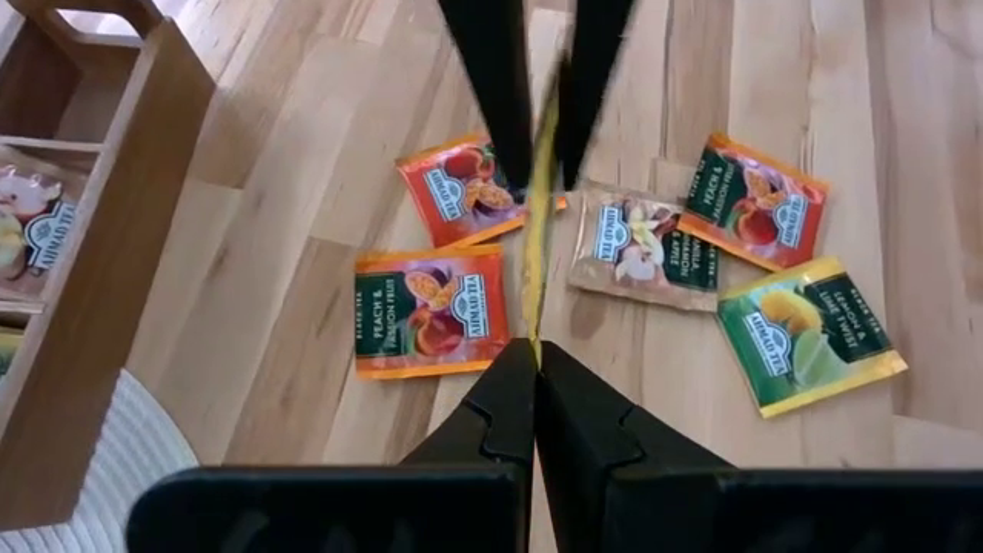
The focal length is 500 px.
If the yellow-green packet @ (810, 344) and the orange peach packet @ (432, 323) swapped places, would the yellow-green packet @ (810, 344) end up farther left in the picture?

Yes.

If the yellow-green packet @ (810, 344) were shoved to the left across the picture, would it head toward the middle or the edge?

The middle.

